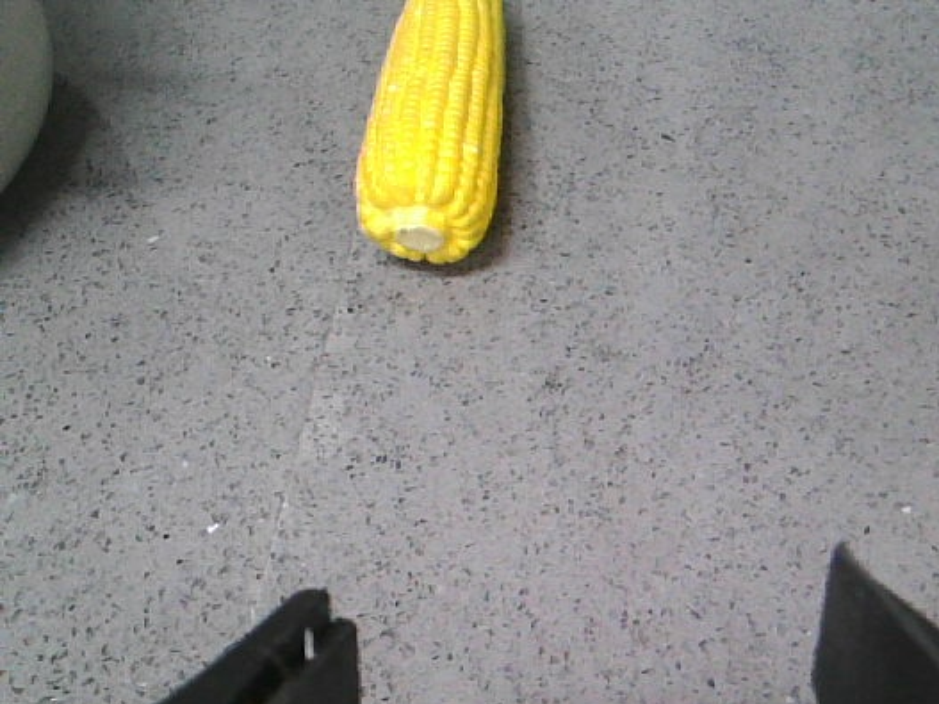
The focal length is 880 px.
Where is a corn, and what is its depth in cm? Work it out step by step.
Pixel: (430, 152)
Endpoints: (368, 123), (499, 134)
Size in the image = √((499 − 368)² + (134 − 123)²) = 131 px
Physical size ≈ 4.8 cm
Depth = focal length × physical size / size in the image = 880 × 4.8 / 131 = 32.2 cm
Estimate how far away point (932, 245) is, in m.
0.341
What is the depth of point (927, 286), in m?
0.330
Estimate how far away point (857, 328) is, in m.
0.320
